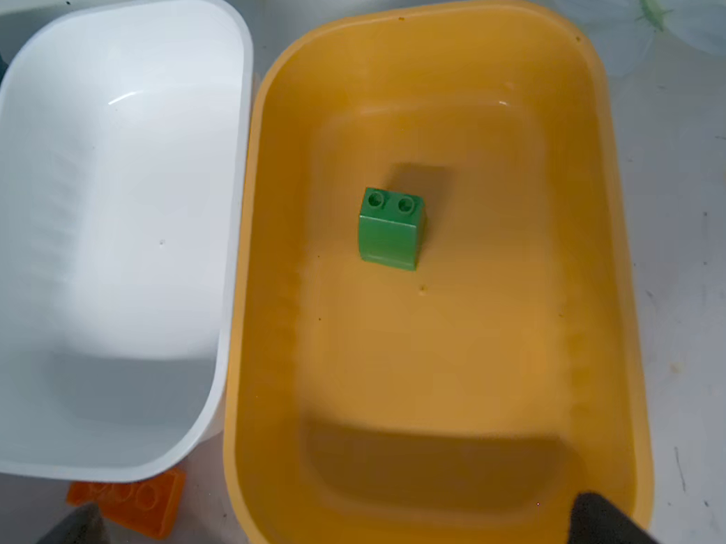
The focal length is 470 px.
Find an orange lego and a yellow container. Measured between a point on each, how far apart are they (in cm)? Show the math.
Orange lego: at (137, 499), depth ≈ 25.9 cm
Yellow container: at (449, 395), depth ≈ 24.9 cm
Offset across the image ≈ 17.8 cm
Depth offset = 25.9 - 24.9 = 1.0 cm
Straight-line distance = sqrt(offset across the image^2 + depth offset^2) = sqrt(17.8^2 + 1.0^2) = 17.8 cm
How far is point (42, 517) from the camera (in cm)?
28.3
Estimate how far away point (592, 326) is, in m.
0.212
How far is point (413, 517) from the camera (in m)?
0.236
